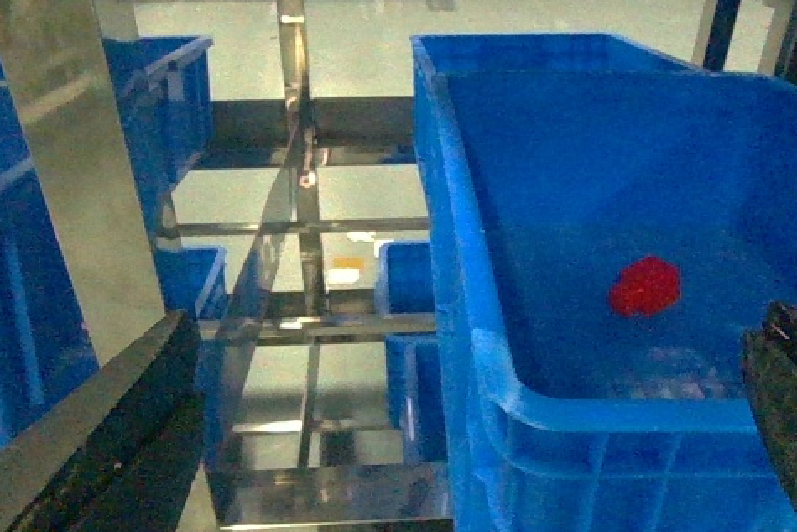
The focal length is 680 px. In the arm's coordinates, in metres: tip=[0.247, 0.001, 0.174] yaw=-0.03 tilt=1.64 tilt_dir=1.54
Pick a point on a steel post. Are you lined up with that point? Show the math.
Steel post: pixel (37, 81)
Going straight down, the gripper lands: below the image
Gap right in the image ≈ -0.145 m
Gap up in the image ≈ 0.152 m
Image right, in the arm's axes = (cos(yaw), sin(yaw)) = (cos(-0.03), sin(-0.03)) = (1.000, -0.030)
Image up, in the arm's axes = (-sin(yaw), cos(yaw)) = (0.030, 1.000)
Move = gap right × image right + gap up × image up = -0.145 × (1.000, -0.030) + 0.152 × (0.030, 1.000) = (-0.140, 0.156) m
Target = tip + move = (0.247, 0.001) + (-0.140, 0.156) = (0.107, 0.157) m
Length of the move = √((-0.140)² + 0.156²) = 0.210 m
Lined up (within 0.02 m)? 0.210 ≥ 0.02, so no
